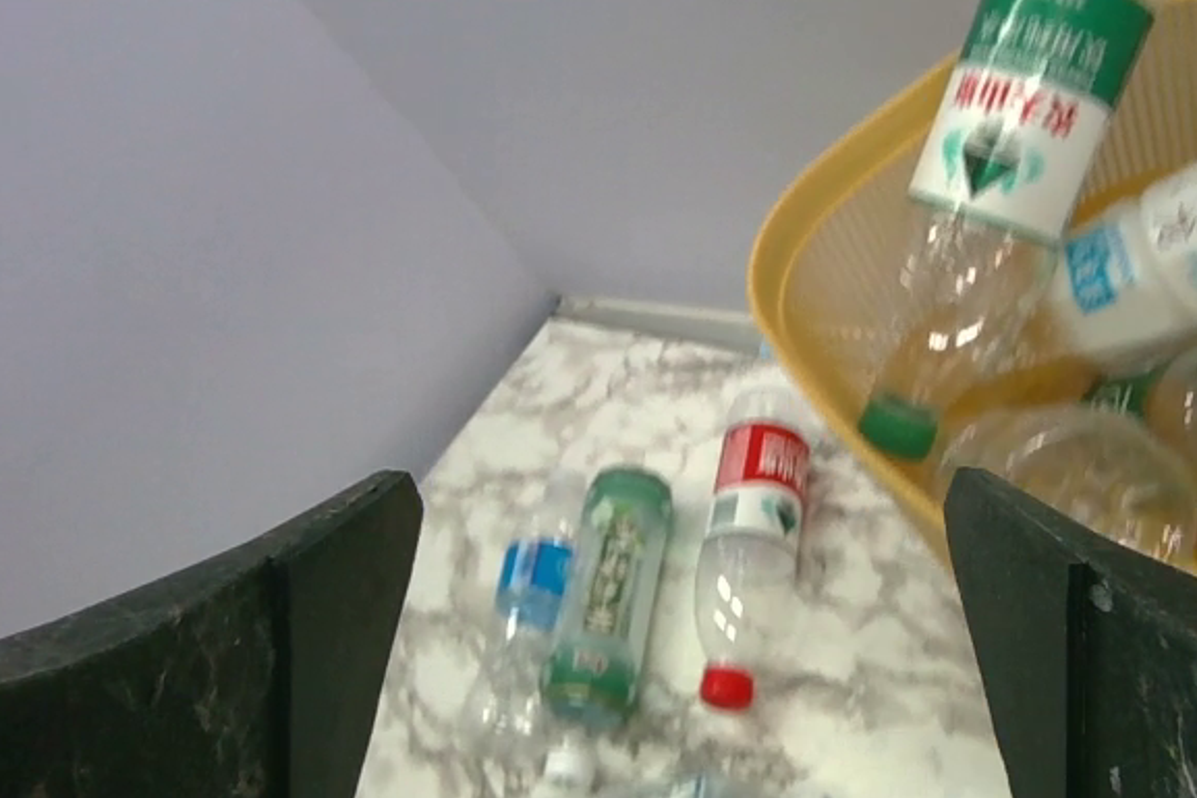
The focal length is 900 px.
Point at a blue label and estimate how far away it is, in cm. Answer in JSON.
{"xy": [1098, 268], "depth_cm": 34.6}
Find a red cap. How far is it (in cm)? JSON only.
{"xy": [727, 687], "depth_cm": 53.0}
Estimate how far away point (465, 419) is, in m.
0.962
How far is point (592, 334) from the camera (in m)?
0.914
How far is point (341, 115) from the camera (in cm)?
82.5
